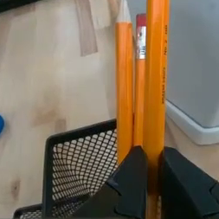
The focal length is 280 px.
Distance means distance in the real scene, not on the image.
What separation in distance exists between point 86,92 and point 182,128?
118mm

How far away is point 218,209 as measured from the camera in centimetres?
6.1

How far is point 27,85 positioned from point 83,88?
3.02 inches

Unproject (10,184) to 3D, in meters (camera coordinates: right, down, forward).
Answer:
(-0.086, 0.066, 0.253)

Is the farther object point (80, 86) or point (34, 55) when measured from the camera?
point (34, 55)

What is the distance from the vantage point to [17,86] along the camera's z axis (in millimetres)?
349

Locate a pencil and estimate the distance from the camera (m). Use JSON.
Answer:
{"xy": [158, 55], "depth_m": 0.095}

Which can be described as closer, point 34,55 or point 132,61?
point 132,61

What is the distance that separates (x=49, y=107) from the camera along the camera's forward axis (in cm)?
30.8

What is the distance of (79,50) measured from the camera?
0.366 meters

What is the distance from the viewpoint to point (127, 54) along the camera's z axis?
12.5cm

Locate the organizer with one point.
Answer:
[82, 164]

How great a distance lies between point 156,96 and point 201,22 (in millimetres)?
66

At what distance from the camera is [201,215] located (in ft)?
0.198

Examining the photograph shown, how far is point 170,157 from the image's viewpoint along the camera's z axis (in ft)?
0.309

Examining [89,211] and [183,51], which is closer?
[89,211]

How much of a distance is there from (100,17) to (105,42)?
0.068m

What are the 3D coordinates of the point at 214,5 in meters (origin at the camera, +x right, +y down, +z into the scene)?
(0.049, -0.049, 0.128)

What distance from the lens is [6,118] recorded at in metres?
0.314
